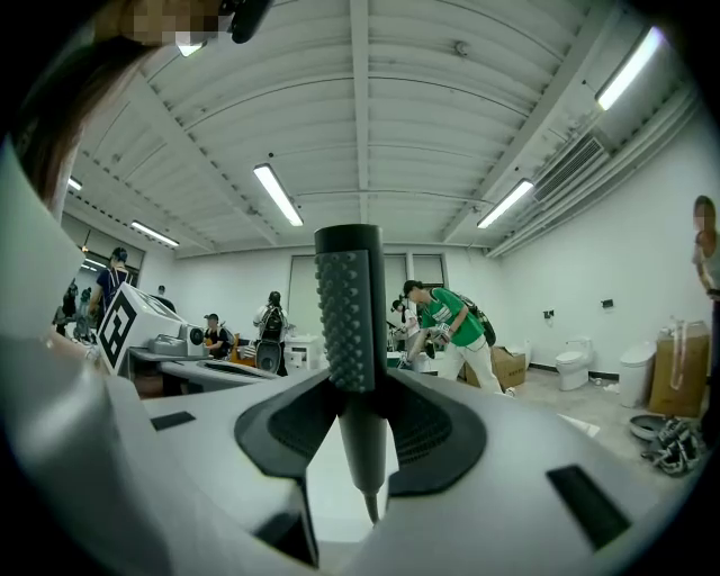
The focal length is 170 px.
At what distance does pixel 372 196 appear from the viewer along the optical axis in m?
2.452

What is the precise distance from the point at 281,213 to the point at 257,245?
1358 millimetres

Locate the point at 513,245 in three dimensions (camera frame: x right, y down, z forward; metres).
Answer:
(3.366, -0.908, 2.987)

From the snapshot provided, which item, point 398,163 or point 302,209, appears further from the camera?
point 302,209

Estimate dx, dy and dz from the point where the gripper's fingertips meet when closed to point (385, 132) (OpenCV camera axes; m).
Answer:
(0.251, -1.685, 1.313)

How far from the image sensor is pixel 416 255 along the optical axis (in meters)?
3.838

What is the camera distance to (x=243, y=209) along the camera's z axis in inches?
90.54

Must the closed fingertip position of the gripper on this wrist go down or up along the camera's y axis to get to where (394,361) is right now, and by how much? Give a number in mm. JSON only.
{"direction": "down", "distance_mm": 1166}

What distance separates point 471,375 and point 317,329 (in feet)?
9.964

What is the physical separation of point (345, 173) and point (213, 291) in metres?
4.302

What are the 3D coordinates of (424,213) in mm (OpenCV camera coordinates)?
(1128, -1328, 2828)

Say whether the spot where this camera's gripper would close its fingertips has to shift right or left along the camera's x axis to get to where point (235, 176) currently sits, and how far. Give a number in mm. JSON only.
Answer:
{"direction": "left", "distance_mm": 1761}

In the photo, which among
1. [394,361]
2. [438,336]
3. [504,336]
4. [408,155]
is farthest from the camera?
[504,336]

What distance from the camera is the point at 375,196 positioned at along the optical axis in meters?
2.453

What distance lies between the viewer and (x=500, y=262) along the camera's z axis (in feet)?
11.705

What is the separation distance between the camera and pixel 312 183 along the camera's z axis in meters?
2.168

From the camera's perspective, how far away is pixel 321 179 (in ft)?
6.883

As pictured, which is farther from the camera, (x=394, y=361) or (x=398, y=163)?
(x=394, y=361)

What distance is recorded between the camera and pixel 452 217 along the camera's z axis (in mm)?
2883

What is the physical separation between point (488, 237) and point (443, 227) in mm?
1329

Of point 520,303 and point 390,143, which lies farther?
point 520,303

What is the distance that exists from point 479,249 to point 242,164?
16.258 feet

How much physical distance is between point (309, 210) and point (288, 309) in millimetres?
2157

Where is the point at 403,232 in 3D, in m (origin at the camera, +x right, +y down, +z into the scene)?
(0.887, -1.173, 3.516)

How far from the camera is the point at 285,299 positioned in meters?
3.591

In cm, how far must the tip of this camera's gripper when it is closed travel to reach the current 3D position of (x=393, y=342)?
360.9

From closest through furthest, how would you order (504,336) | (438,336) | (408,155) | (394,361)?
(438,336)
(408,155)
(394,361)
(504,336)
